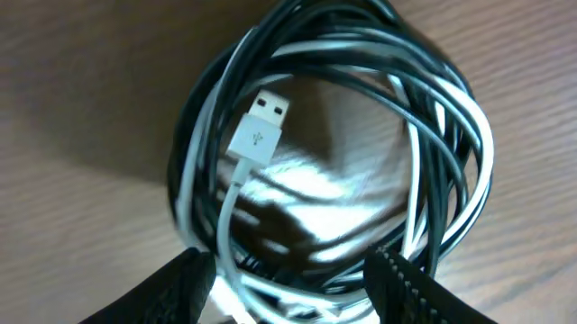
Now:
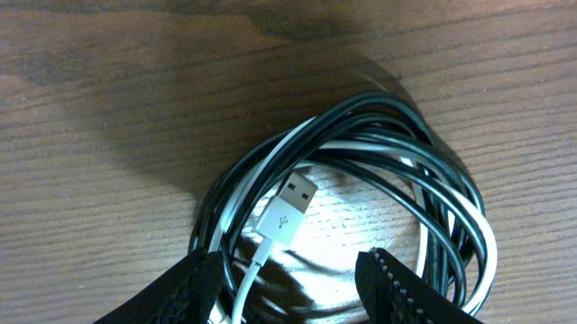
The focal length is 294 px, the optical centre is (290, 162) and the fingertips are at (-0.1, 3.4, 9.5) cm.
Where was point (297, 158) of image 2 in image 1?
[255, 66]
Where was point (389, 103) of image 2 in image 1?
out of view
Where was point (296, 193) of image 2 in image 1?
[267, 109]
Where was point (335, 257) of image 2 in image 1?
[326, 184]
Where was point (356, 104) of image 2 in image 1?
out of view
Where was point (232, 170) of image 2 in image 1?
[189, 95]
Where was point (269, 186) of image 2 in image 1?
[234, 105]
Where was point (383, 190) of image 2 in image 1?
[359, 90]
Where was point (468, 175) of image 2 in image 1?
[453, 65]
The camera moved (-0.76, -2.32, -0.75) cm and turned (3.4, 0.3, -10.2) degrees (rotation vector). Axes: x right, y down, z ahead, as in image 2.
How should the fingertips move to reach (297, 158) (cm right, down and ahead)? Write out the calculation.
Match in image 1: (255, 66)
Lens distortion: small
Corrected for the turn = (255, 66) rotated by (-3.4, -0.3, 10.2) degrees = (270, 80)
Parallax in y = 80 - 158 = -78 px
Pixels from centre = 80 - 162 = -82 px
Depth = (focal length * move down - pixels from centre * move ahead) / parallax = (294 * (-2.32) - (-82) * (-0.75)) / (-78) = (-682.08 - 61.5) / (-78) = -743.58 / (-78) = 9.5 cm
Right of the camera = (x - centre x) * depth / focal length = (297 - 290) * 9.5 / 294 = 0.2 cm
Down from the camera = (y - centre y) * depth / focal length = (158 - 162) * 9.5 / 294 = -0.1 cm
From the fingertips = (right, down, depth) - fingertips = (0.2, -0.1, 9.5) - (-0.1, 3.4, 9.5) = (0.3, -3.5, 0.0) cm
Between the fingers? no
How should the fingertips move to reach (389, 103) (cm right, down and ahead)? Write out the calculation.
Match in image 1: out of view, so can't triangulate
Estimated depth ≈ 9.7 cm
Right of the camera = (x - centre x) * depth / focal length = (389 - 290) * 9.7 / 294 = 3.3 cm
Down from the camera = (y - centre y) * depth / focal length = (103 - 162) * 9.7 / 294 = -1.9 cm
From the fingertips = (right, down, depth) - fingertips = (3.3, -1.9, 9.7) - (-0.1, 3.4, 9.5) = (3.4, -5.3, 0.2) cm
Between the fingers? no
